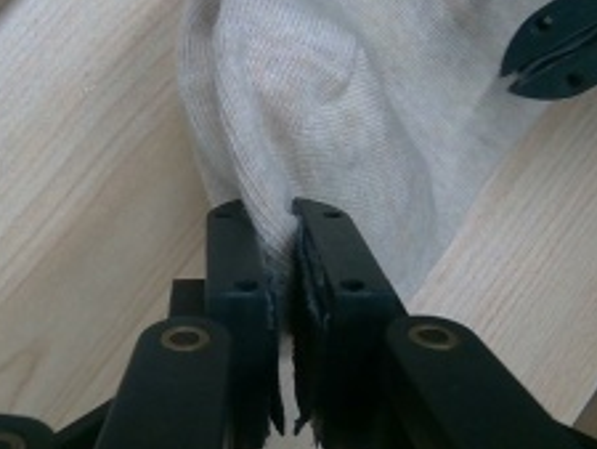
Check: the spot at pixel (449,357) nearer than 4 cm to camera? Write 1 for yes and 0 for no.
0

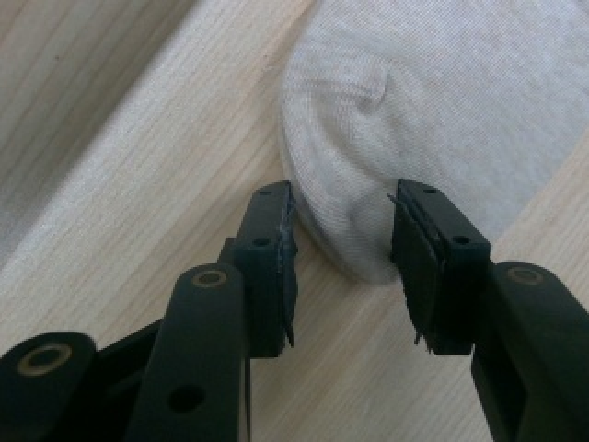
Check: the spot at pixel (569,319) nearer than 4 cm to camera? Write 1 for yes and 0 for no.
0

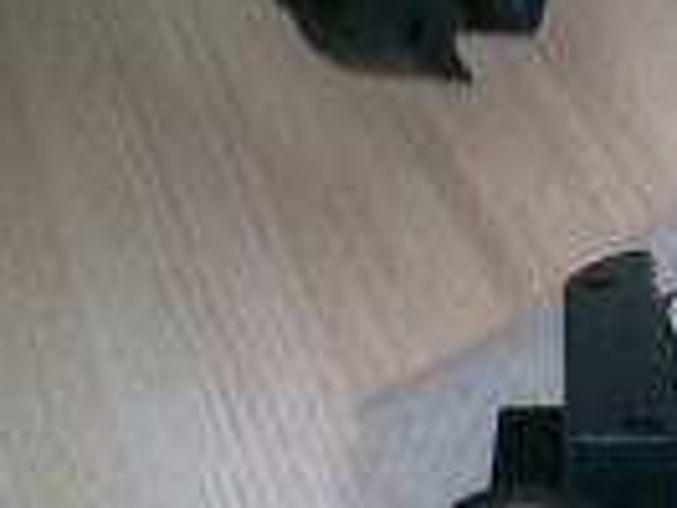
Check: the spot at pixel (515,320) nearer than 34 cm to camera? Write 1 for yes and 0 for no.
1

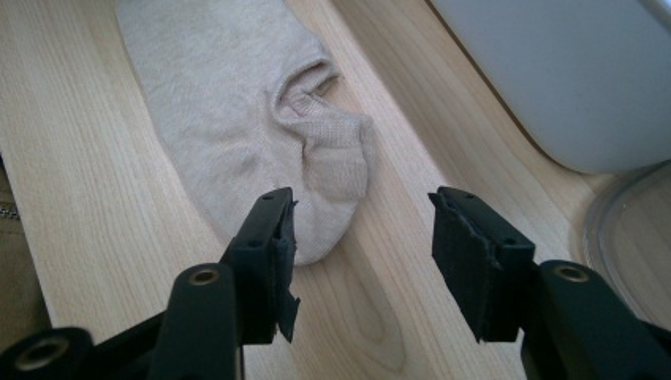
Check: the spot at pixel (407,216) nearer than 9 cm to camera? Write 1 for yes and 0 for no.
0

